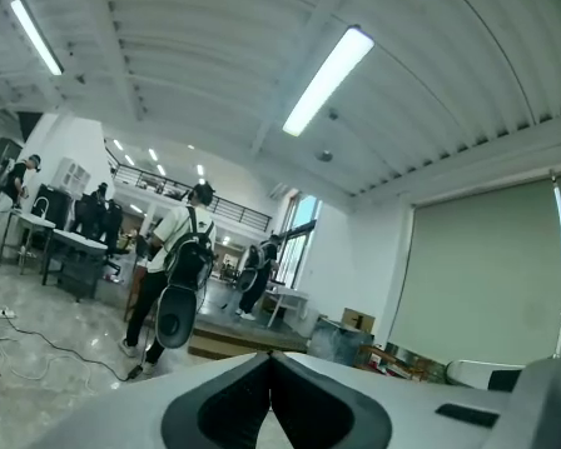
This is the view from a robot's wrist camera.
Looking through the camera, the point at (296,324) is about 314.7 cm away.
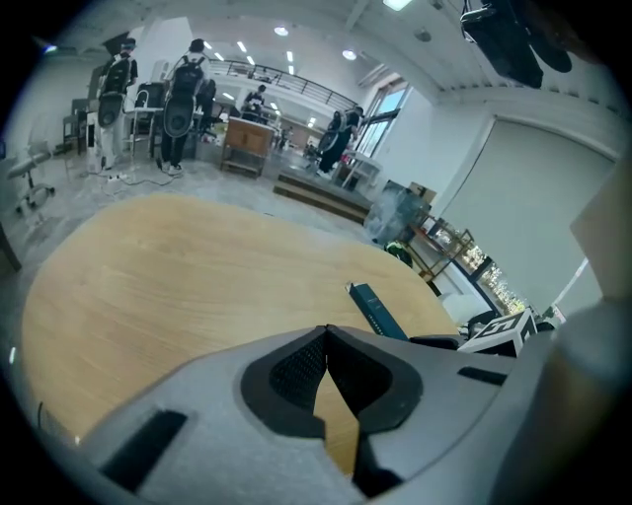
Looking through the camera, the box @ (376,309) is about 25.7 cm away.
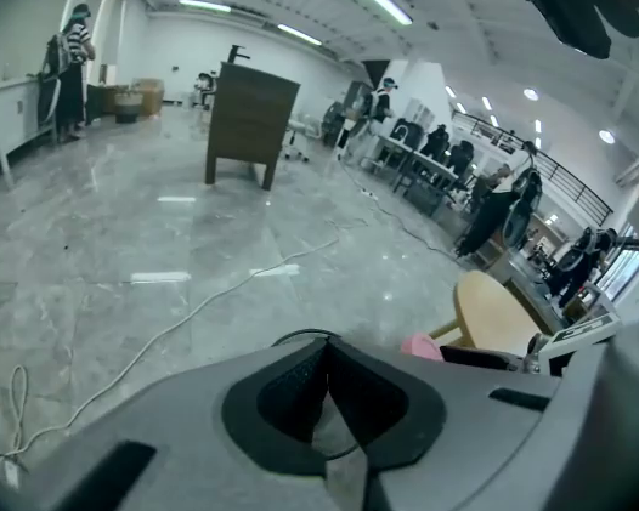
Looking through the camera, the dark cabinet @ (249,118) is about 86.0 cm away.
